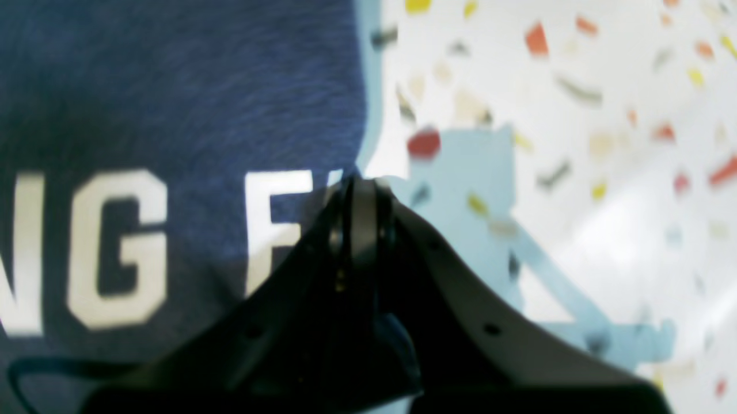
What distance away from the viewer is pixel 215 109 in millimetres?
118

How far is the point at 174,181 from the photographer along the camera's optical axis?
118 mm

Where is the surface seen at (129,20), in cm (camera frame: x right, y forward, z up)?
(-9.1, 11.8, 7.1)

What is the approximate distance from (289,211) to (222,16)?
0.078 meters

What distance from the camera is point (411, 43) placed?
4.94 inches

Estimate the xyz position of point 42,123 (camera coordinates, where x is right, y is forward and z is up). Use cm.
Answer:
(-12.5, 11.9, 3.2)

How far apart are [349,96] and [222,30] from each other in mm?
54

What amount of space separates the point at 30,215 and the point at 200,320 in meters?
0.077

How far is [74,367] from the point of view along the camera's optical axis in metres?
0.119

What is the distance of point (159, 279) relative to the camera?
0.118 m

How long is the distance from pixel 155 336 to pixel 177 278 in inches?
0.94

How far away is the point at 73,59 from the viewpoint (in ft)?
0.389

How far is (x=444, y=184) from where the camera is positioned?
0.127m

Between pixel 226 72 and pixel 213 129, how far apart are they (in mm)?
22

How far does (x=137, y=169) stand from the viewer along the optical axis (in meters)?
0.118

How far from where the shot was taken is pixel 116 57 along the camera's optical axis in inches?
4.66

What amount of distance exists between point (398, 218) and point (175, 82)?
99 mm

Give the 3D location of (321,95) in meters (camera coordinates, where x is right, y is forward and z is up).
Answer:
(-0.018, 0.120, 0.043)
